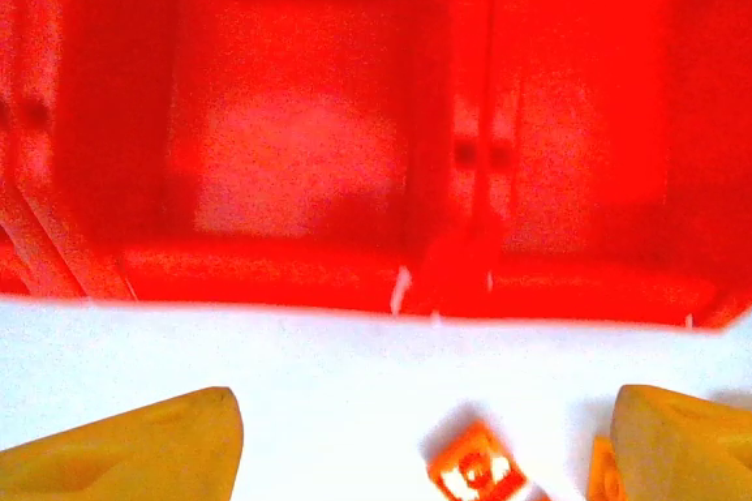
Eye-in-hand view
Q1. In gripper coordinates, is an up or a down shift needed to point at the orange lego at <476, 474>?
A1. Down.

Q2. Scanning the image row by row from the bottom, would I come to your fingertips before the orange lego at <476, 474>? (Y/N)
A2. N.

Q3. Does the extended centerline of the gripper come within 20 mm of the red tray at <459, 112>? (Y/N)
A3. N.

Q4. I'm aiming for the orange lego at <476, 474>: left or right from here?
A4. Right.

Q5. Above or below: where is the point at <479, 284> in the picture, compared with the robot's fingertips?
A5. Above.

